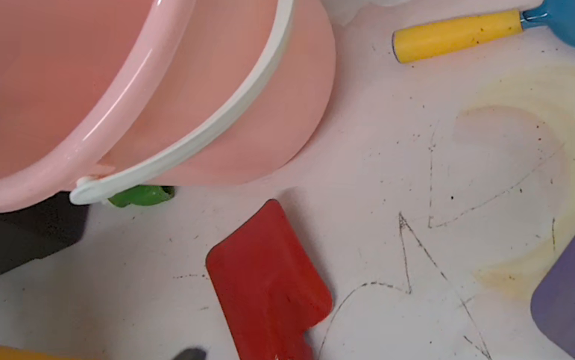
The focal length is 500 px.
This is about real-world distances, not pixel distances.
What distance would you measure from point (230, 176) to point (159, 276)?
11.2cm

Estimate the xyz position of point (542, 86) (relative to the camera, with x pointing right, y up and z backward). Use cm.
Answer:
(17.3, 5.8, -31.1)

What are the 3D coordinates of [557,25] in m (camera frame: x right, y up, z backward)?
(0.187, 0.100, -0.310)

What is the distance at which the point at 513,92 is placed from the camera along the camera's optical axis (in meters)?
0.323

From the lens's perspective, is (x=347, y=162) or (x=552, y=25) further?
(x=347, y=162)

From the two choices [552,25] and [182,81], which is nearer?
[182,81]

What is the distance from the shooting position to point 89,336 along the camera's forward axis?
0.465 meters

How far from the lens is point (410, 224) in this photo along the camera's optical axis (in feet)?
1.098

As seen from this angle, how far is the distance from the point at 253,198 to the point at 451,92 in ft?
0.568

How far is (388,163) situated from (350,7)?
6.49 inches

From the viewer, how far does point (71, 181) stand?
287 mm

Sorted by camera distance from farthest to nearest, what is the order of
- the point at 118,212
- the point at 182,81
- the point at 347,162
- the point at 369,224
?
the point at 118,212, the point at 347,162, the point at 369,224, the point at 182,81

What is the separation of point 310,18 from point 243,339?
0.661ft

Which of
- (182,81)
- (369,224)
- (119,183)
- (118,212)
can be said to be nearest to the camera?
(182,81)

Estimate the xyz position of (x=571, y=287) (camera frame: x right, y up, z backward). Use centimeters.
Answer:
(14.7, -5.5, -24.5)

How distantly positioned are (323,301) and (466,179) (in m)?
0.117

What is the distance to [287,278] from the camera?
36.4 cm

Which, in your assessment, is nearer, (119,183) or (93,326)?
(119,183)

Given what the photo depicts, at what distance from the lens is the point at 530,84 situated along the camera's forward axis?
317mm

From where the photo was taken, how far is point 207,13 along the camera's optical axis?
266mm

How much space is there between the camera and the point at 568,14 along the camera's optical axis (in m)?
0.309

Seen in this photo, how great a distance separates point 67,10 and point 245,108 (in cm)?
19.0

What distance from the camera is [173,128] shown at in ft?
0.954
